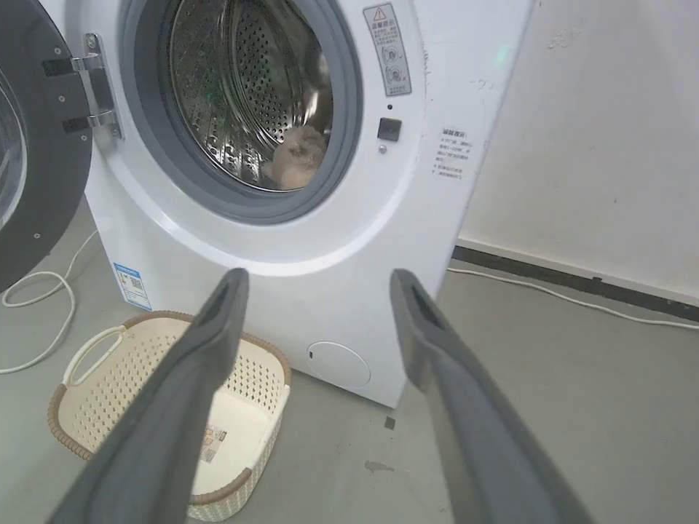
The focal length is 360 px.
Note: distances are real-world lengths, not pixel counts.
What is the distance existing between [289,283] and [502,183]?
611mm

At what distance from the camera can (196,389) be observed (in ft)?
0.23

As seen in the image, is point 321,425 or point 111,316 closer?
point 321,425

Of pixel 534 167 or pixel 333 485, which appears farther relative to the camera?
pixel 534 167

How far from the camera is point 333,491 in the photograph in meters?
0.53

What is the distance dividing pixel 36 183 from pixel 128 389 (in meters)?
0.35

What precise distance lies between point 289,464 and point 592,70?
0.90 meters

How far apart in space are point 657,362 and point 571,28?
2.301 feet

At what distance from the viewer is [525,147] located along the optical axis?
821 millimetres

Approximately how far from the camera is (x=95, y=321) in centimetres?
71.3

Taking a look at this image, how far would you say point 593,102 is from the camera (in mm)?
741

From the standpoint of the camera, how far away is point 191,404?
6.8cm

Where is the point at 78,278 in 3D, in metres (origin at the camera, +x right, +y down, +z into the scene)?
(-0.675, 0.041, 0.809)

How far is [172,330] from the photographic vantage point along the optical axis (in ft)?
1.88

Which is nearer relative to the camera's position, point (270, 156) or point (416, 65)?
point (416, 65)

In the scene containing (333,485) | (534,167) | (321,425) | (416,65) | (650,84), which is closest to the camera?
(416,65)

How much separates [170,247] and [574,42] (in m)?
0.83

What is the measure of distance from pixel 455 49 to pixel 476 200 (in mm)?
651

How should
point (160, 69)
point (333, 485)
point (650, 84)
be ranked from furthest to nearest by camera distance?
point (650, 84)
point (333, 485)
point (160, 69)

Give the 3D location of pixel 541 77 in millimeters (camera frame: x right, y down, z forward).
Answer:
(384, -371, 744)

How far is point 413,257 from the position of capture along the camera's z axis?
1.419 ft

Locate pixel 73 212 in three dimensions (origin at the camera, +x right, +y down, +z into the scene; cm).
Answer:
(-39.9, -7.3, 46.9)

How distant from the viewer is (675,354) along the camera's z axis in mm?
822
